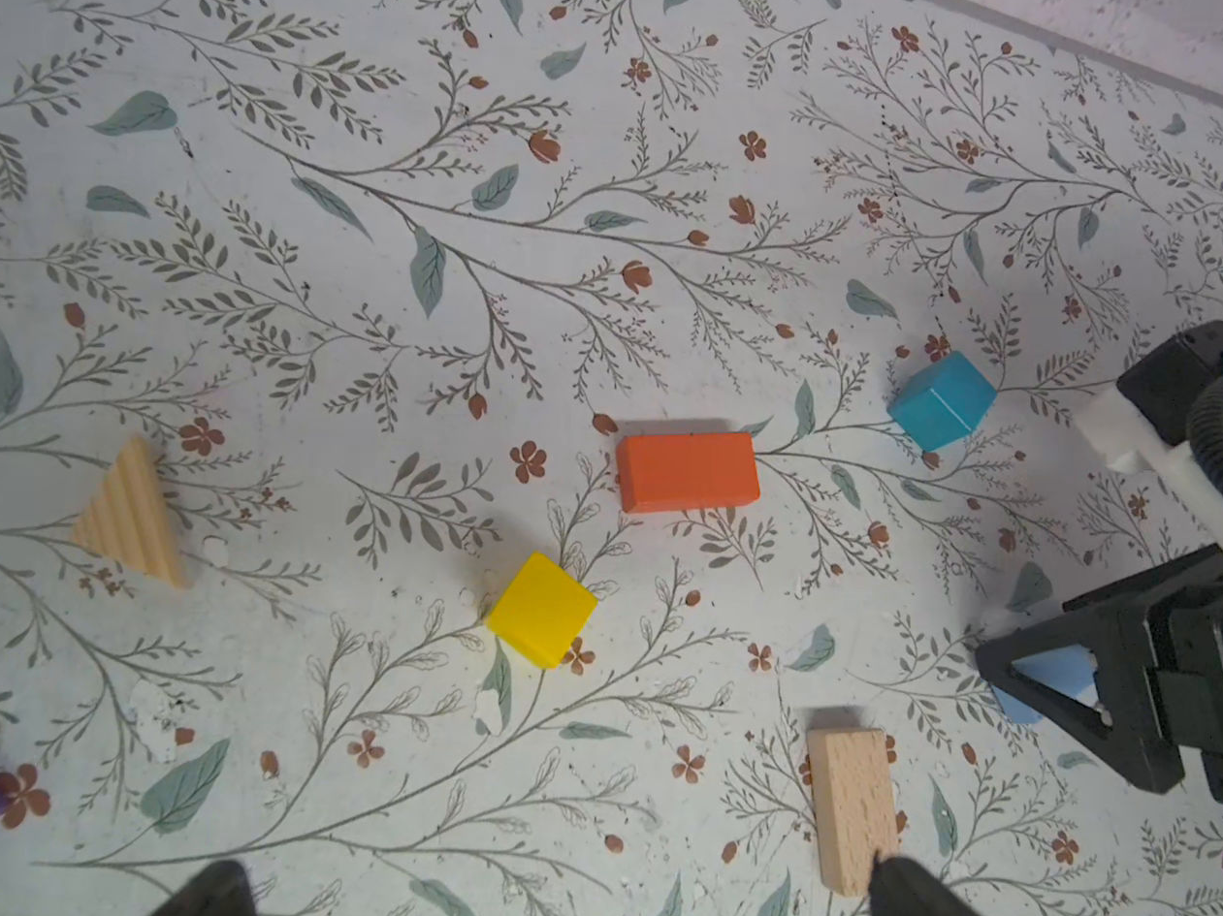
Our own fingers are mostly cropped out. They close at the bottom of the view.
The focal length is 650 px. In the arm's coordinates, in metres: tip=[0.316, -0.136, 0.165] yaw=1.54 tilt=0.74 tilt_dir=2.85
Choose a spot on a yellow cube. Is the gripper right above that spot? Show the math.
Yellow cube: at (543, 610)
Spot straight below the gripper: (461, 777)
Error right in the image ~ 0.024 m
Error up in the image ~ 0.057 m
Image right, in the arm's axes = (cos(yaw), sin(yaw)) = (cos(1.54), sin(1.54)) = (0.031, 1.000)
Image up, in the arm's axes = (-sin(yaw), cos(yaw)) = (-1.000, 0.031)
Move = error right * image right + error up * image up = 0.024 * (0.031, 1.000) + 0.057 * (-1.000, 0.031) = (-0.056, 0.026) m
Goal = tip + move = (0.316, -0.136) + (-0.056, 0.026) = (0.260, -0.110) m
Distance to move = sqrt((-0.056)**2 + 0.026**2) = 0.062 m
Lined up (within 0.02 m)? 0.062 >= 0.02, so no
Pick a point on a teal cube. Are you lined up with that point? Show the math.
Teal cube: at (941, 401)
Spot straight below the gripper: (461, 777)
Error right in the image ~ 0.216 m
Error up in the image ~ 0.155 m
Image right, in the arm's axes = (cos(yaw), sin(yaw)) = (cos(1.54), sin(1.54)) = (0.031, 1.000)
Image up, in the arm's axes = (-sin(yaw), cos(yaw)) = (-1.000, 0.031)
Move = error right * image right + error up * image up = 0.216 * (0.031, 1.000) + 0.155 * (-1.000, 0.031) = (-0.148, 0.221) m
Goal = tip + move = (0.316, -0.136) + (-0.148, 0.221) = (0.168, 0.085) m
Distance to move = sqrt((-0.148)**2 + 0.221**2) = 0.266 m
Lined up (within 0.02 m)? 0.266 >= 0.02, so no
